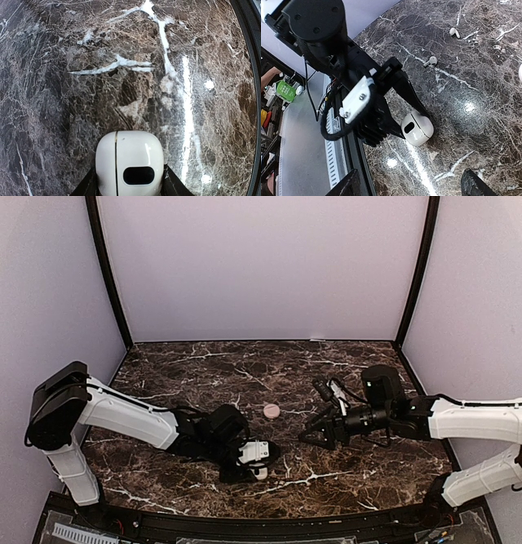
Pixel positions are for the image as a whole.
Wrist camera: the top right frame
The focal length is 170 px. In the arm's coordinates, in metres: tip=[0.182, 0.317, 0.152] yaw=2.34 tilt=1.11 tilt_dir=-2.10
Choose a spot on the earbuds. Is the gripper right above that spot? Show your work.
Earbuds: at (429, 62)
Going straight down, the gripper lands at: (460, 183)
Gap right in the picture ≈ -0.031 m
Gap up in the picture ≈ 0.233 m
Picture right, in the arm's axes = (cos(yaw), sin(yaw)) = (cos(2.34), sin(2.34)) = (-0.696, 0.718)
Picture up, in the arm's axes = (-sin(yaw), cos(yaw)) = (-0.718, -0.696)
Move = gap right × picture right + gap up × picture up = -0.031 × (-0.696, 0.718) + 0.233 × (-0.718, -0.696) = (-0.146, -0.184) m
New position = tip + move = (0.182, 0.317) + (-0.146, -0.184) = (0.036, 0.133) m
Distance to move = √((-0.146)² + (-0.184)²) = 0.235 m
Lined up (within 0.02 m)? 0.235 ≥ 0.02, so no
